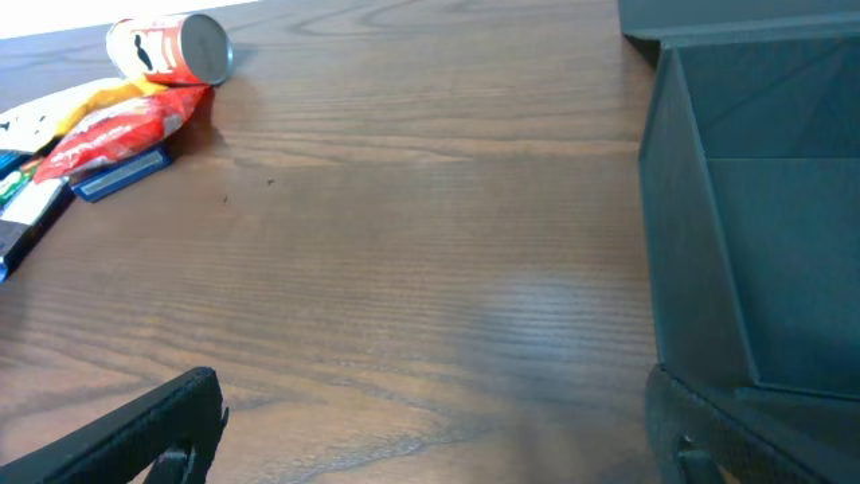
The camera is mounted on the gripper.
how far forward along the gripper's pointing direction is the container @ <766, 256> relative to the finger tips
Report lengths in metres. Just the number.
0.131

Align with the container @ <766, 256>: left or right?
right

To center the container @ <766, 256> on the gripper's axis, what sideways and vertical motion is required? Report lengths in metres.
0.176 right, 0.030 down

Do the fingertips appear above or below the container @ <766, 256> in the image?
below

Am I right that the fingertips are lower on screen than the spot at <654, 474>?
no

